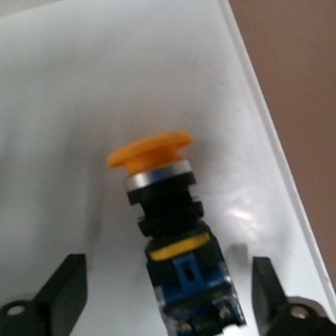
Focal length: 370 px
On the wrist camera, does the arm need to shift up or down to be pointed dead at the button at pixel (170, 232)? Up.
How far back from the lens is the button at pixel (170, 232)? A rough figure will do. 14 centimetres.
